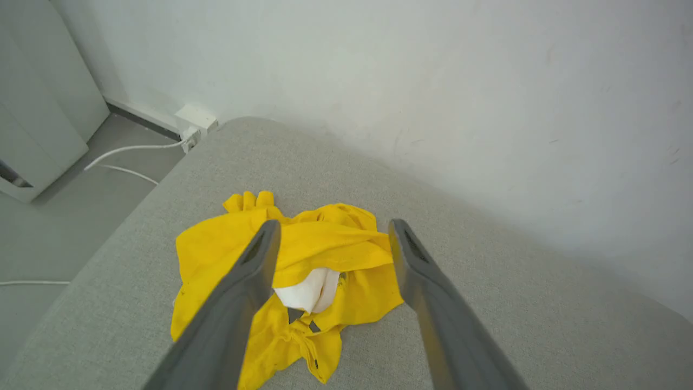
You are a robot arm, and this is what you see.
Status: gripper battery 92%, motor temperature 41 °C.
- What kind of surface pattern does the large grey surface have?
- Fine speckles
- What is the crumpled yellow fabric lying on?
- It is lying on a grey surface with a rounded corner.
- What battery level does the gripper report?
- 92%
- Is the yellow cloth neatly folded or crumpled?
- Crumpled
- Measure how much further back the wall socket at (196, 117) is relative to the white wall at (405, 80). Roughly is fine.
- 23 cm.
